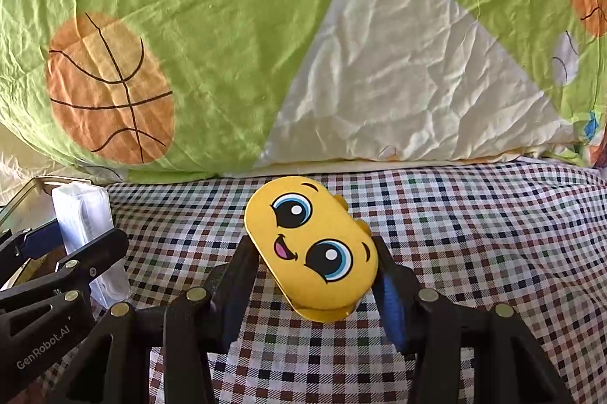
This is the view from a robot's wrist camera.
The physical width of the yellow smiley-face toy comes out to 0.038 m.
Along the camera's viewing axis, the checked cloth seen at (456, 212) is 0.204 m out.
